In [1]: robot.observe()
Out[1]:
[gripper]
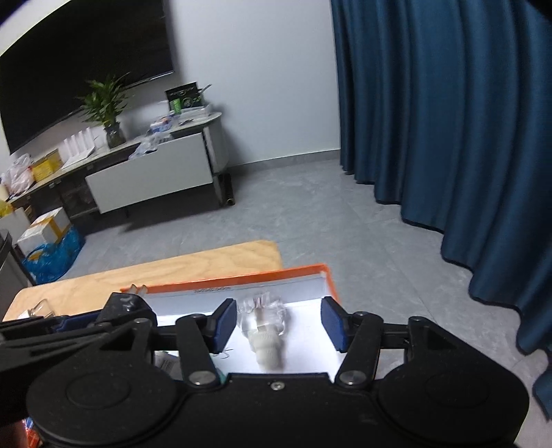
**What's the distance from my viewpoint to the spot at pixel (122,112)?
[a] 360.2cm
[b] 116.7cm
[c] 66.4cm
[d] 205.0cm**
b

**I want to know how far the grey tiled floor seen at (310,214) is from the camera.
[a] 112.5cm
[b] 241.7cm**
a

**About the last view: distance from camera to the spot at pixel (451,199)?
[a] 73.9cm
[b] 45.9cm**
a

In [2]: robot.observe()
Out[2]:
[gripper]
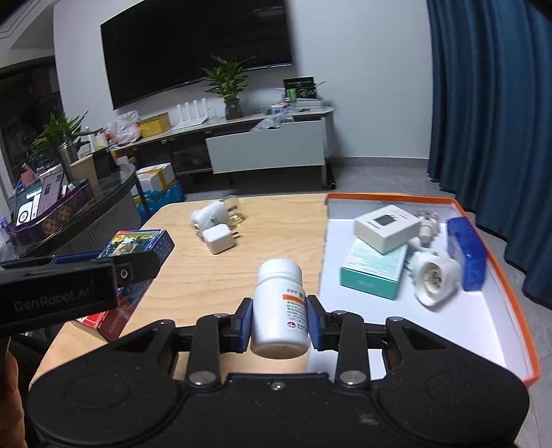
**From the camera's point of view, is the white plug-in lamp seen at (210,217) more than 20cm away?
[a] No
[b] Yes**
b

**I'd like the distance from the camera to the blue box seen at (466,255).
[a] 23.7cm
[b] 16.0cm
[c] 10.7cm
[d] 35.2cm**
a

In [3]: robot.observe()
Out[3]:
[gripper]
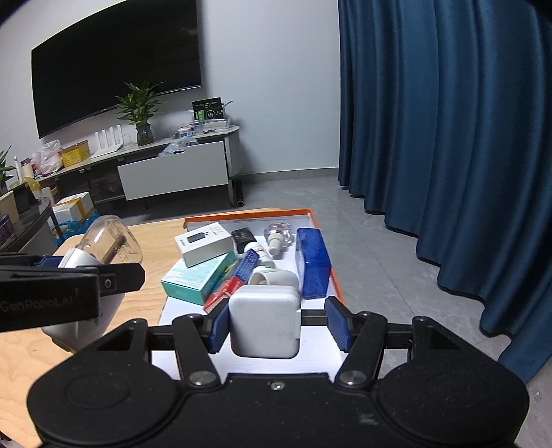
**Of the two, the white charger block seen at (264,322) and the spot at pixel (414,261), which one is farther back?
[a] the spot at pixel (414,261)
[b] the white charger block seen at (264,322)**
a

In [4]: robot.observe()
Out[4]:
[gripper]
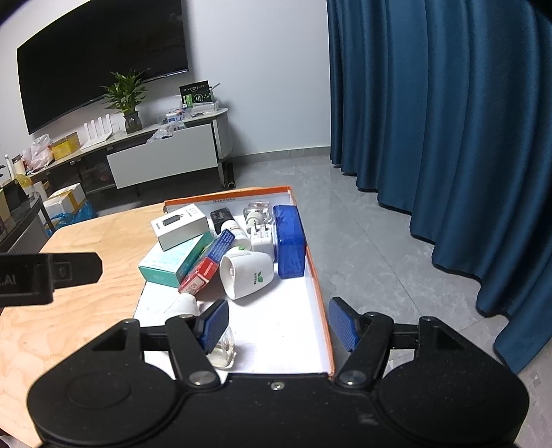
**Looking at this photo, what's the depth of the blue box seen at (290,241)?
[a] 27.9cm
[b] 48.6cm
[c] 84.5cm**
a

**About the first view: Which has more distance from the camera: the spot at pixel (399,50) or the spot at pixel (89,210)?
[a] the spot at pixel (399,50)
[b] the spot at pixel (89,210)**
b

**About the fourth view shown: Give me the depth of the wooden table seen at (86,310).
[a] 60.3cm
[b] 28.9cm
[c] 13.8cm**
b

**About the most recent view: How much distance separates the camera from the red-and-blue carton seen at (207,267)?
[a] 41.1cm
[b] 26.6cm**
b

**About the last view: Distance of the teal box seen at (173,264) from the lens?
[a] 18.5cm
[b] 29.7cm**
b

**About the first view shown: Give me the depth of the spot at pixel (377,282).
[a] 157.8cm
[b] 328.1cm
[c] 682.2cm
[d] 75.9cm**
d

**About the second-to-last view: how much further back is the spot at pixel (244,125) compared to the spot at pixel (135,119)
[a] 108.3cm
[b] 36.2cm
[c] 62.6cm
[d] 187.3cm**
b

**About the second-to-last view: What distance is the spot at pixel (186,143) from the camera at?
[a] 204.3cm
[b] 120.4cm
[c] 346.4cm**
b

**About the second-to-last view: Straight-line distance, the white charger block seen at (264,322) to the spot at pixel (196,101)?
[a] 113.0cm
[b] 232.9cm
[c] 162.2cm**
c

